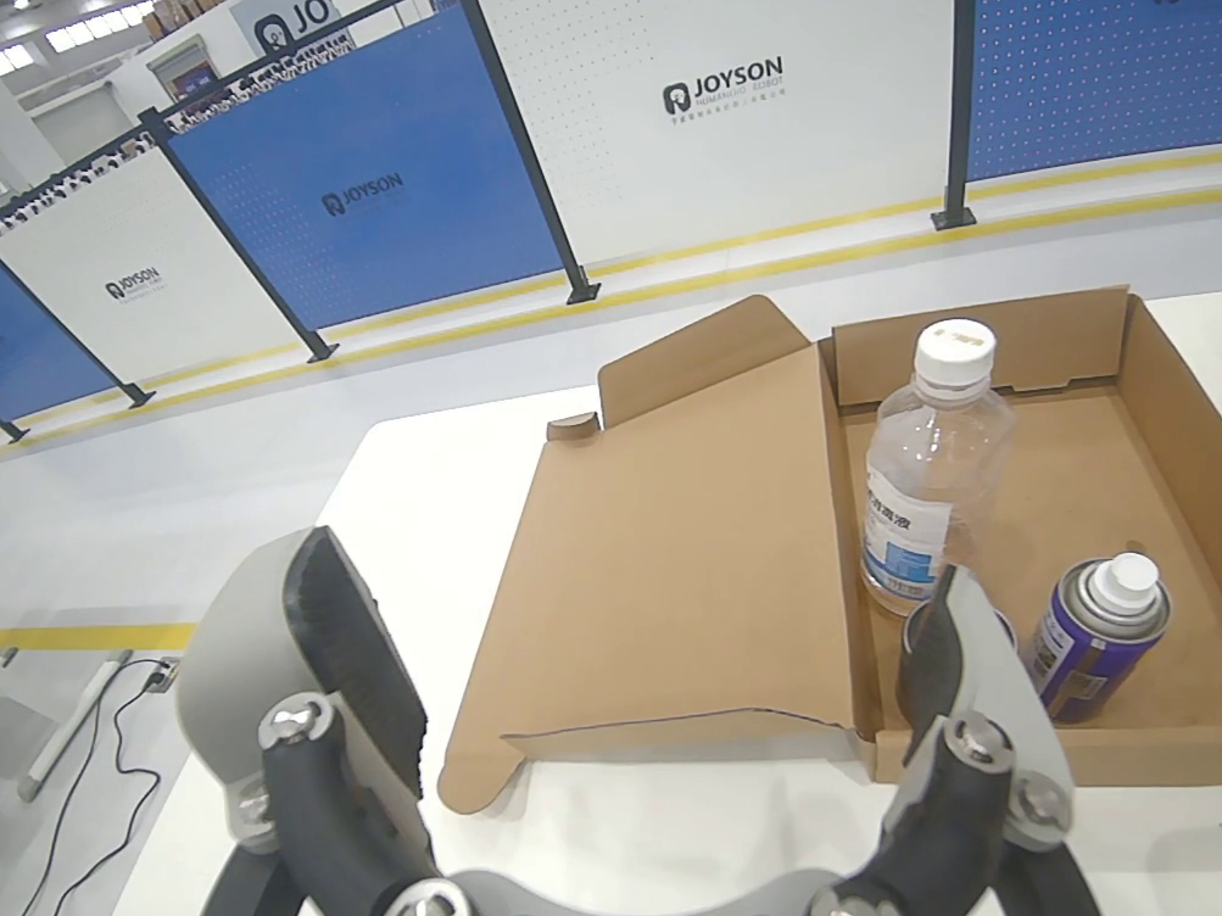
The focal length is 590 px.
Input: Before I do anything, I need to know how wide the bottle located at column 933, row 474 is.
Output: The bottle located at column 933, row 474 is approximately 5.9 centimetres in width.
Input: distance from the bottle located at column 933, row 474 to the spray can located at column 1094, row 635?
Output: As the crow flies, the bottle located at column 933, row 474 to the spray can located at column 1094, row 635 is 9.3 centimetres.
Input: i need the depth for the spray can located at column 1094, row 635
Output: The camera sees the spray can located at column 1094, row 635 at a depth of 23.7 centimetres.
